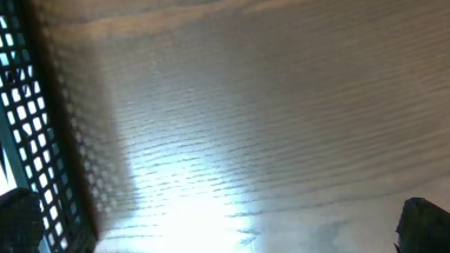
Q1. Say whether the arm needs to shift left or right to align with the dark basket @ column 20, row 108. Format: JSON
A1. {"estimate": "left"}

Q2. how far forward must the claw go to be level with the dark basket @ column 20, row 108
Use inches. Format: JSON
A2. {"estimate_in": 5.9}

